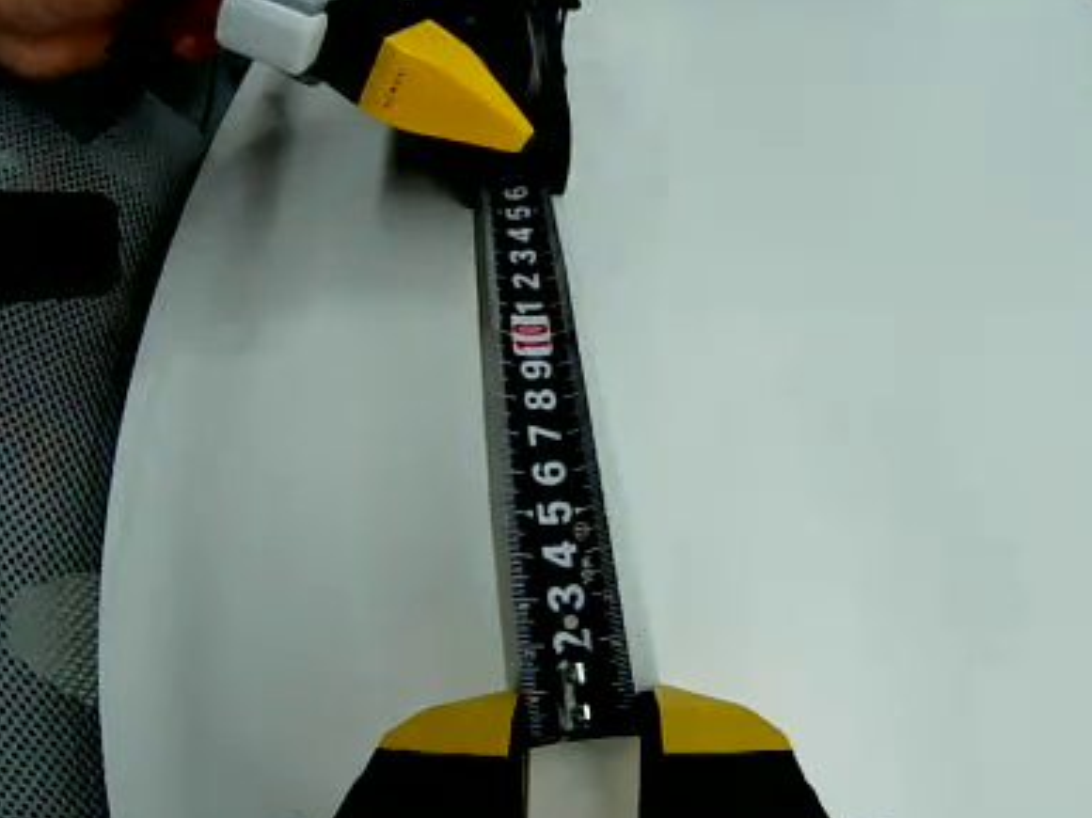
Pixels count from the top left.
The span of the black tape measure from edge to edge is 0.023 m.
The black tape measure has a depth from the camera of 0.106 m.
